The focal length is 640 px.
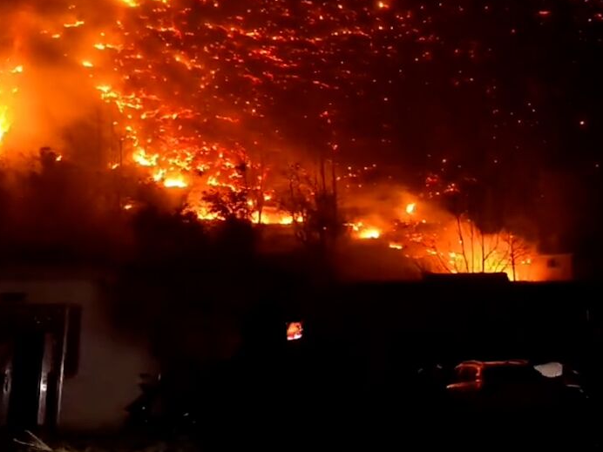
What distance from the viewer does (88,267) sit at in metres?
13.1

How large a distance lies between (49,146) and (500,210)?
15142 millimetres

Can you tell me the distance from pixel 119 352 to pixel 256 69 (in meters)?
15.0

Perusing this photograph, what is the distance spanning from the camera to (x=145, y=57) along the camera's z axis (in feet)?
80.4

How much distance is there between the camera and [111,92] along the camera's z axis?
76.3 ft

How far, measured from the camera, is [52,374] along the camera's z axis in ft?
42.8

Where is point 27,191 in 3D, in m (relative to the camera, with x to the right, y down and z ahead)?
(-6.92, -0.91, 16.73)

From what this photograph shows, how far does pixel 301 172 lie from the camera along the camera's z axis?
75.0 feet

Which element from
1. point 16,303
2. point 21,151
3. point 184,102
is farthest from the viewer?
point 184,102

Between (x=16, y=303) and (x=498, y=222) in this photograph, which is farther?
(x=498, y=222)

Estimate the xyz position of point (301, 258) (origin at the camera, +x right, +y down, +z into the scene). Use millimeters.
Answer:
(34, 875, 17800)

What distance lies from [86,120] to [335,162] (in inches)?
342

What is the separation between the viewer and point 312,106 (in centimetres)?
2418

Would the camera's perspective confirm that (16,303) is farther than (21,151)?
No

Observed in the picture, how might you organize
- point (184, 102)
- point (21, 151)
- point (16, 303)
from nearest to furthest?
point (16, 303)
point (21, 151)
point (184, 102)

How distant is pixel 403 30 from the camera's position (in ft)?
81.3

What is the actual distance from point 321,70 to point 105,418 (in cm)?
1637

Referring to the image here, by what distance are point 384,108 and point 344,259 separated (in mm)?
7098

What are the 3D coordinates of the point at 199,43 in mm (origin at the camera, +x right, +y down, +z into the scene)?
(-3964, -7213, 25215)

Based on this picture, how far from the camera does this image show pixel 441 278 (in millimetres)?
11108

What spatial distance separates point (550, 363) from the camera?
623 cm

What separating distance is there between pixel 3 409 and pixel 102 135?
36.4 ft
